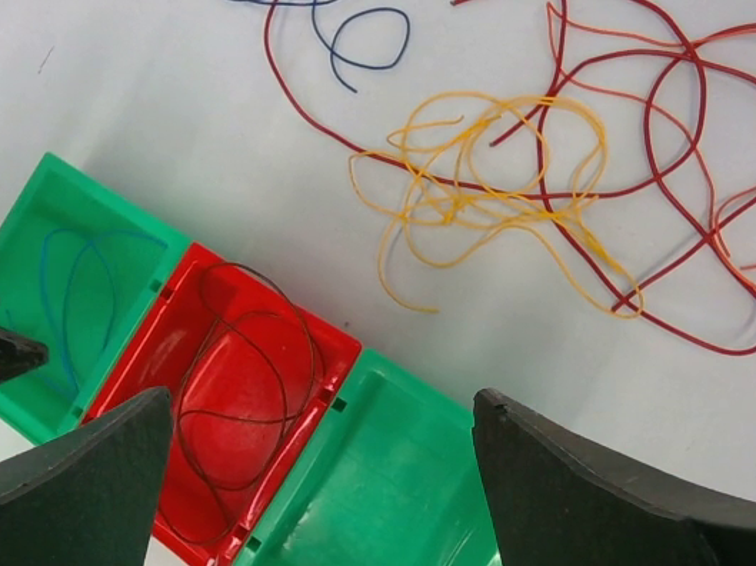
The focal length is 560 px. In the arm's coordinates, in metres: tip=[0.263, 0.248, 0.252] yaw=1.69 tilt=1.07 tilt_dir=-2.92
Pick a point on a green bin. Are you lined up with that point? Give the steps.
Green bin: pixel (367, 563)
Where the gripper would land if lowered straight down: (391, 419)
Offset right in the image ~ -0.017 m
Offset up in the image ~ -0.094 m
Image right, in the arm's axes = (cos(yaw), sin(yaw)) = (cos(1.69), sin(1.69)) = (-0.119, 0.993)
Image up, in the arm's axes = (-sin(yaw), cos(yaw)) = (-0.993, -0.119)
Move = offset right * image right + offset up * image up = -0.017 * (-0.119, 0.993) + (-0.094) * (-0.993, -0.119) = (0.095, -0.006) m
Goal = tip + move = (0.263, 0.248) + (0.095, -0.006) = (0.358, 0.242) m
Length of the move = sqrt(0.095**2 + (-0.006)**2) = 0.095 m
Lined up (within 0.02 m)? 0.095 >= 0.02, so no
